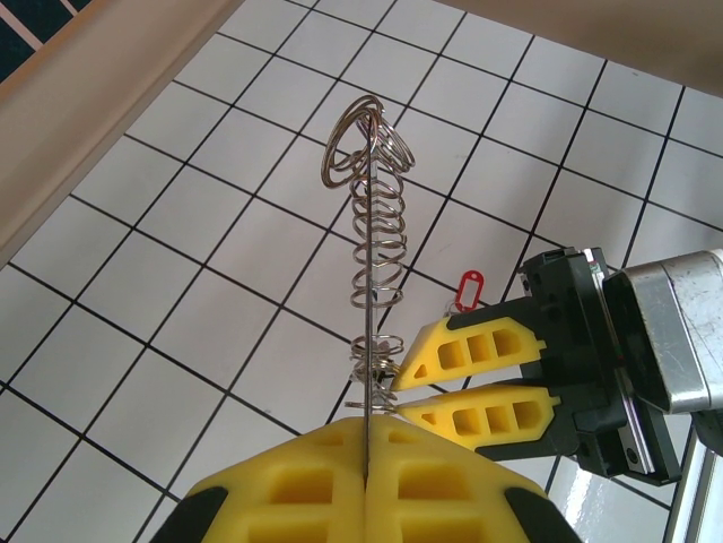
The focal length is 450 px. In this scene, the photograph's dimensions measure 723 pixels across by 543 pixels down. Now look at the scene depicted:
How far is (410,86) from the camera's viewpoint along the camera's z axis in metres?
0.58

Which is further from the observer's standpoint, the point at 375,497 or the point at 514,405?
the point at 514,405

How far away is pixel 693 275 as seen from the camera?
0.435ft

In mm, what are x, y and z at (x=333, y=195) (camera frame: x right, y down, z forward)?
(-29, -91, 517)

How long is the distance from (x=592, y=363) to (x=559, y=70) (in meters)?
0.53

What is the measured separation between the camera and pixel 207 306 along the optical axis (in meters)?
0.47

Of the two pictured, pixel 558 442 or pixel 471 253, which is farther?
pixel 471 253

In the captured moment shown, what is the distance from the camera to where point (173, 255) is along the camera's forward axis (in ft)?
1.62

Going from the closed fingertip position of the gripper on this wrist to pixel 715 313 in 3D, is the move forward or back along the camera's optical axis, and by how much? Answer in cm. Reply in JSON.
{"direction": "forward", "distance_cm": 3.4}

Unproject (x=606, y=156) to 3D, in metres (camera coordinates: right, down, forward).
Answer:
(0.294, -0.140, 0.528)

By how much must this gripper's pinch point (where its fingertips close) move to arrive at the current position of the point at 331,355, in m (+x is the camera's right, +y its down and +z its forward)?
(-0.029, 0.047, 0.352)

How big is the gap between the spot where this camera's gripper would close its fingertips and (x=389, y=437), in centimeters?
1.4

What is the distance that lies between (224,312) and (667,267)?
407 millimetres

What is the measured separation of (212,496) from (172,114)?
0.60 metres

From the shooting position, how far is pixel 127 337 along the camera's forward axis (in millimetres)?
458

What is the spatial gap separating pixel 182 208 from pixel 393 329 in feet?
0.92

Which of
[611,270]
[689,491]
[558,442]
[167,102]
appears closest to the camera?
[558,442]

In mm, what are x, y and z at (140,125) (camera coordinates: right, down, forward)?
(-278, -189, 565)

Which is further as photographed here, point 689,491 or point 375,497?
point 689,491

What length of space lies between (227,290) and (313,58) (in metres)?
0.34

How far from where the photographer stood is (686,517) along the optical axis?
0.38 m

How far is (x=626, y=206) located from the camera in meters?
0.50

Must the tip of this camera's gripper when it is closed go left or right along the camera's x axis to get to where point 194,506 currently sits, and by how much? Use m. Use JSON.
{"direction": "left", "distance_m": 0.024}

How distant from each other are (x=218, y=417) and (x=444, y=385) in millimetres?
218

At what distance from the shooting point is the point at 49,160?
52.4 cm

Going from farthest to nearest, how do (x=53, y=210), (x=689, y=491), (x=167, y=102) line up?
(x=167, y=102) > (x=53, y=210) > (x=689, y=491)

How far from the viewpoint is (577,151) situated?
0.53m
